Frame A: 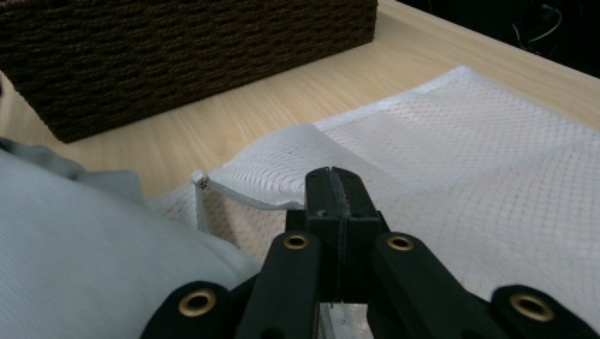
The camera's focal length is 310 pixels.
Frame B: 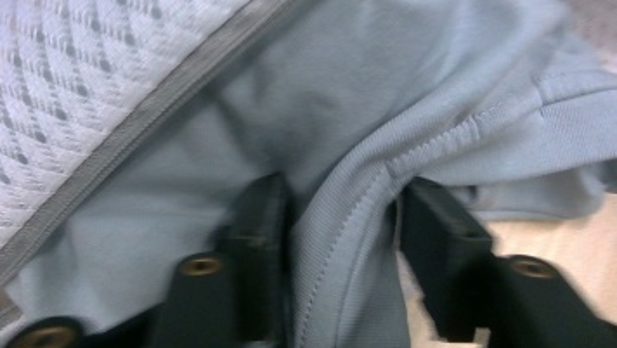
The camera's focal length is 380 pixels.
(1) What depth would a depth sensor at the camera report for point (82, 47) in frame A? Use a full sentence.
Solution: The depth of point (82, 47) in frame A is 0.256 m.
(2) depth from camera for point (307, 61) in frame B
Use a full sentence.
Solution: Measured from the camera, point (307, 61) in frame B is 0.090 m away.
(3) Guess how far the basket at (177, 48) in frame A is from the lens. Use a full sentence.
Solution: Looking through the camera, the basket at (177, 48) in frame A is about 0.293 m away.
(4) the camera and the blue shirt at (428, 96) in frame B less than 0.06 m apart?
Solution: no
